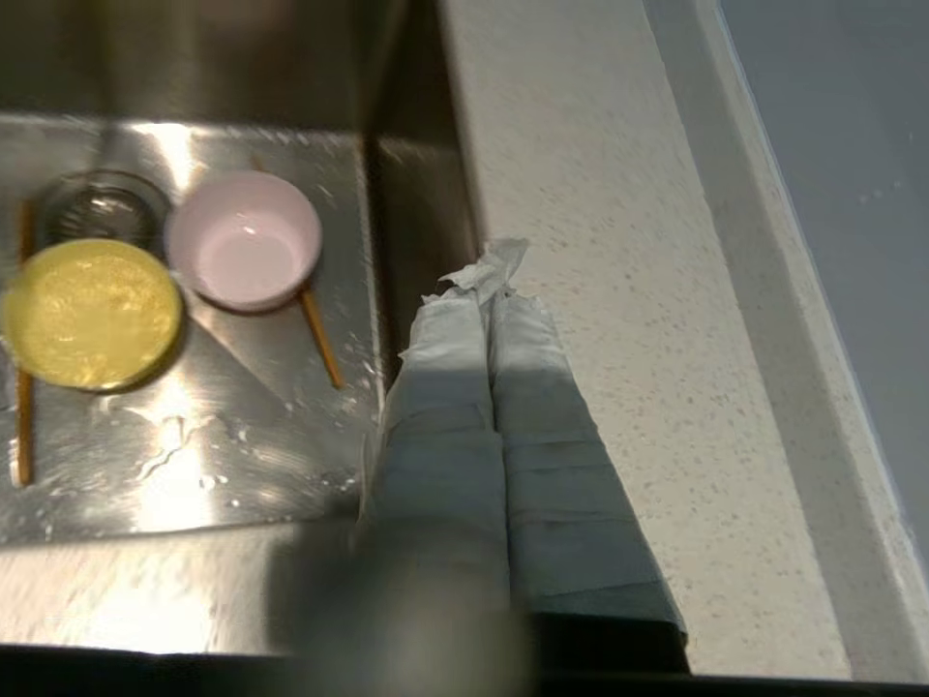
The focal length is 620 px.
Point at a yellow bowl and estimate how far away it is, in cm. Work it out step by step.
Pixel: (92, 298)
Endpoints: (90, 239), (90, 389)
Size in the image = 389 - 239 = 150 px
True size: about 11.8 cm
Distance = focal length * true size / size in the image = 620 * 11.8 / 150 = 48.8 cm
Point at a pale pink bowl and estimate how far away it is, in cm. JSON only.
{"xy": [243, 235], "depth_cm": 53.5}
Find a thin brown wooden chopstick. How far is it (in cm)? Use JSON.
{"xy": [23, 458], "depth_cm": 45.0}
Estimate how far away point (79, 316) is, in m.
0.460
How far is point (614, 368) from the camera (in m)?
0.347
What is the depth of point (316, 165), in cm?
59.6
